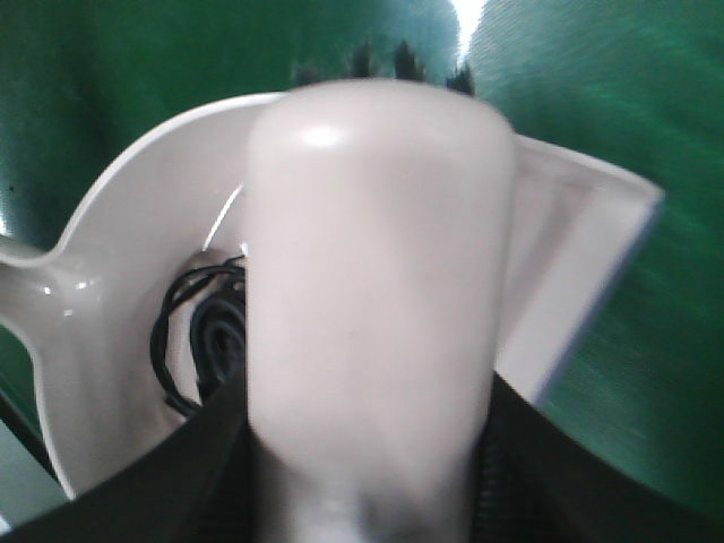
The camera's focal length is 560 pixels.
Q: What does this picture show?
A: A blurry, pale, rounded object fills the middle of the view, in front of a whitish scoop-like container holding a coiled black cord on a shiny dark green surface.
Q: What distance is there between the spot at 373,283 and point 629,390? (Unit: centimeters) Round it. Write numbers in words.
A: sixteen centimetres
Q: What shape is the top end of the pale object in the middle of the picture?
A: Its top end is rounded.
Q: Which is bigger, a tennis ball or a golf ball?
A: A tennis ball is bigger than a golf ball.
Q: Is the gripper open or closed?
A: It's hard to tell
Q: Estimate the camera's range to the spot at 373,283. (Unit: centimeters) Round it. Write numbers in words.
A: eight centimetres
